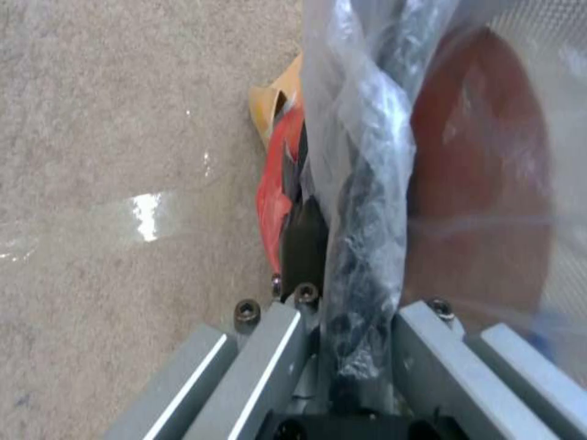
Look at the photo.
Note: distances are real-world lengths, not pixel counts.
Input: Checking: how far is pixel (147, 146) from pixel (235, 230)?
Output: approximately 12.9cm
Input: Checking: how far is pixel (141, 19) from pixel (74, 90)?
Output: approximately 10.0cm
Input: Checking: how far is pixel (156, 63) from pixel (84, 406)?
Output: approximately 30.9cm
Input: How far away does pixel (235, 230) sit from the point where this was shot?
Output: approximately 37.3cm
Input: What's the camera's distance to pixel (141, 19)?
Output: approximately 36.1cm
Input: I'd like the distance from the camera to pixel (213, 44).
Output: approximately 37.7cm
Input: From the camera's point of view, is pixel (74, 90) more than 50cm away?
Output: no
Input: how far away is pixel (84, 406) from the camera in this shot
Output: approximately 33.0cm
